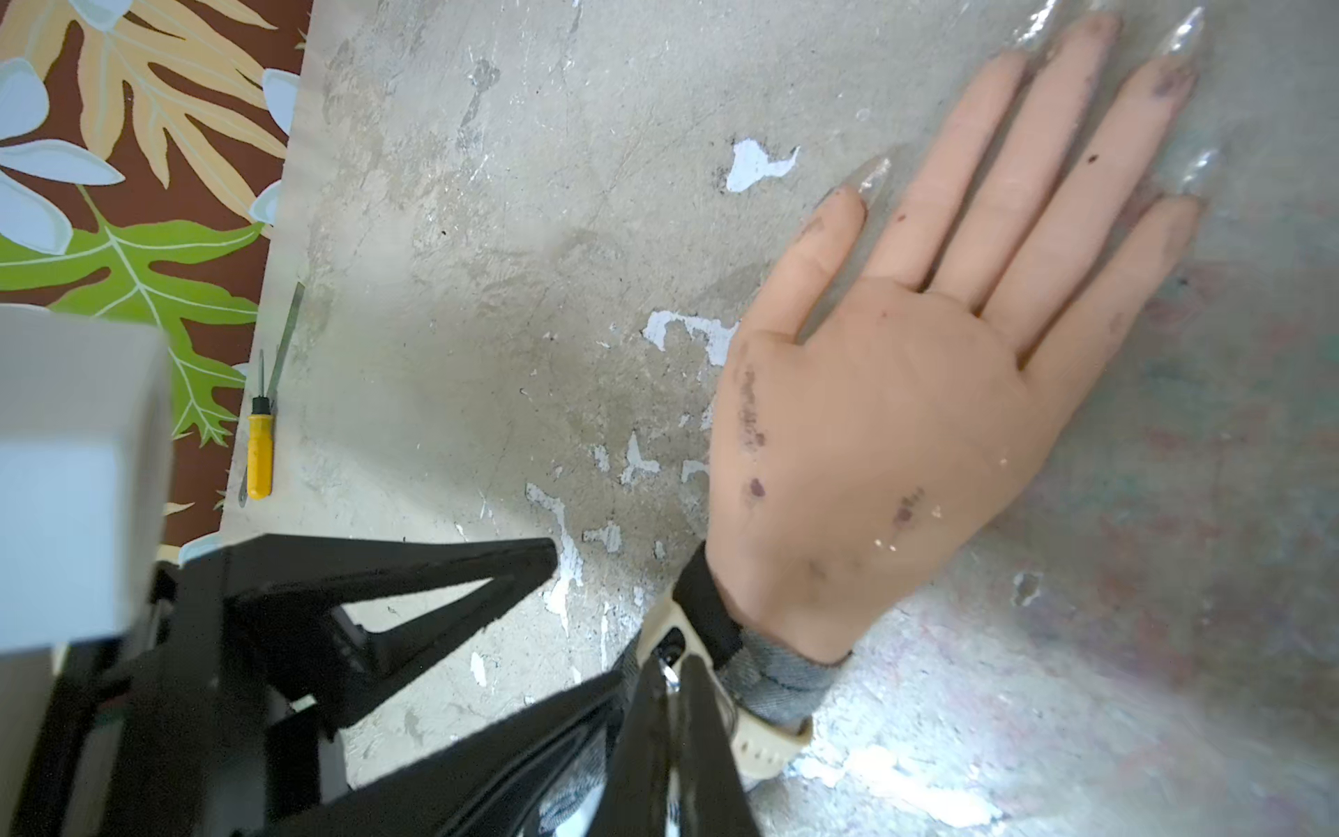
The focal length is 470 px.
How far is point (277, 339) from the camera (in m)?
0.472
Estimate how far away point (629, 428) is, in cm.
22.0
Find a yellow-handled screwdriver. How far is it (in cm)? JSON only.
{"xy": [262, 420], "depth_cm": 44.7}
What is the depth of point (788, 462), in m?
0.132
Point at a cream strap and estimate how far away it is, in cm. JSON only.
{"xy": [764, 748], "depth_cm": 13.0}
